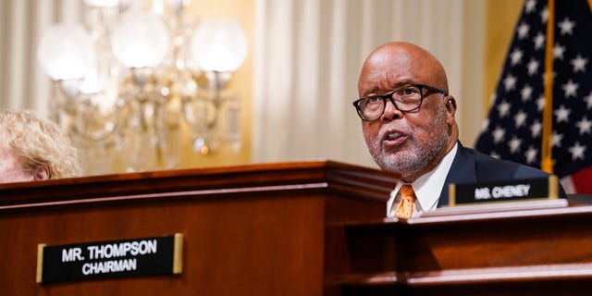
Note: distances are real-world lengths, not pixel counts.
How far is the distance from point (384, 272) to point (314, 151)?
8.49 metres

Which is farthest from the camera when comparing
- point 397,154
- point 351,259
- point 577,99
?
point 577,99

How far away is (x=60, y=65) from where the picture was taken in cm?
1393

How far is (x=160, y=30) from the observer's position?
44.3 feet

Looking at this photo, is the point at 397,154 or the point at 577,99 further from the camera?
the point at 577,99

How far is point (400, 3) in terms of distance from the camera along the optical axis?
45.4ft

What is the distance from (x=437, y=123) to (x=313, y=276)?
2.96 metres

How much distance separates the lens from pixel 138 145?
14.4 metres

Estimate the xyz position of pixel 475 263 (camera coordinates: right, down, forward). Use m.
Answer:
(0.35, 0.22, 5.28)

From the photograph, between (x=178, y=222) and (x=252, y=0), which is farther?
(x=252, y=0)

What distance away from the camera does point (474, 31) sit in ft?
45.3

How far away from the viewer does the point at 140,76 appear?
44.8ft

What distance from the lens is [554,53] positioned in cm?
1279

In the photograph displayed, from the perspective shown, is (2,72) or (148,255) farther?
(2,72)

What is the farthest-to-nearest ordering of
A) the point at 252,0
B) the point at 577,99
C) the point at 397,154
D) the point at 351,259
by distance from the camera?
the point at 252,0 > the point at 577,99 > the point at 397,154 > the point at 351,259

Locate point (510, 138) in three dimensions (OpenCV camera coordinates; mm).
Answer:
(1008, -46, 12779)

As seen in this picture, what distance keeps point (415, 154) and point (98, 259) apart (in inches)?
95.5

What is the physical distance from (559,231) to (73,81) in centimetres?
892

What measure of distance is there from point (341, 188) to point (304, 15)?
8.79 meters

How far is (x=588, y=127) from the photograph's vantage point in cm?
1237

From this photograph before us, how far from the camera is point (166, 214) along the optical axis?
5563 millimetres

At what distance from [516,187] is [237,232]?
58cm

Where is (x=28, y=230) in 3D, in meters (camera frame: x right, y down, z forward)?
(-0.58, 0.18, 5.91)
